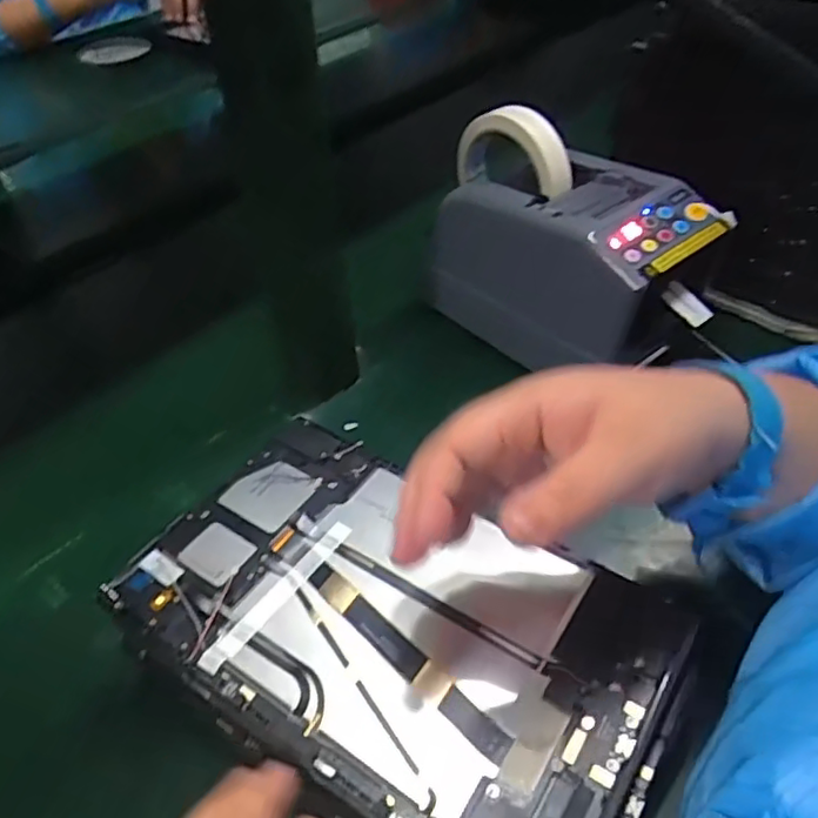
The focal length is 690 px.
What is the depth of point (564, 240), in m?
0.464
